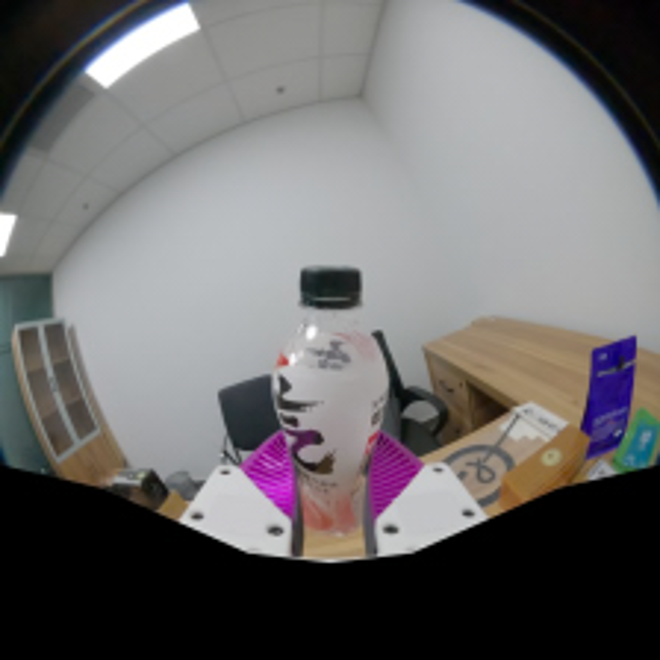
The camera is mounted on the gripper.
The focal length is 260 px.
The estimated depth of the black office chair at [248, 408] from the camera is 1.313m.
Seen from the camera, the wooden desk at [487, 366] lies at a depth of 0.723m.
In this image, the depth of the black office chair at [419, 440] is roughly 0.952m.
